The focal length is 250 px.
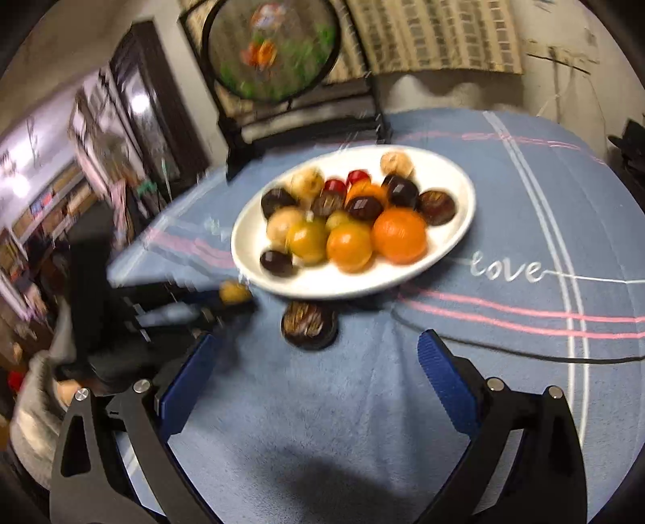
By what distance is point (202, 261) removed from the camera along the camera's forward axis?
0.991 ft

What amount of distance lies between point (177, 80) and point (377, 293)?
5.930 ft

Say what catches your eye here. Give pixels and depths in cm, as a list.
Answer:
- dark brown fruit (309, 325): 17.0 cm
- small fruit (235, 292): 21.1 cm

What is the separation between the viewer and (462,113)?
1.304 ft

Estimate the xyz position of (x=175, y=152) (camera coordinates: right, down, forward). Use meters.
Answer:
(-0.929, -0.714, 1.293)

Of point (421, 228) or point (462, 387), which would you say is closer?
point (462, 387)

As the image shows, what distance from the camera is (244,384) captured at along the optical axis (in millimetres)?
169

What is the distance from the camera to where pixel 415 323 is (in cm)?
16.2

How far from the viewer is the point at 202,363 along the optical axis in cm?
9.1

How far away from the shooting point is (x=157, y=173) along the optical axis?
1514 mm

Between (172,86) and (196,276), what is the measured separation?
5.289 ft

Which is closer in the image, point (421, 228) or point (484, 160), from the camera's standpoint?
point (421, 228)

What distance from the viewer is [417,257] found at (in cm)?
18.6

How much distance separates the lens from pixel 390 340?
0.491 feet

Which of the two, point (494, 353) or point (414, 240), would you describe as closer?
point (494, 353)

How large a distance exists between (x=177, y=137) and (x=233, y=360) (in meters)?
1.62

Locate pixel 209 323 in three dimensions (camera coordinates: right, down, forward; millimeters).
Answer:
(-83, 45, 170)

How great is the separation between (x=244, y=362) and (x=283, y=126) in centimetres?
126.1
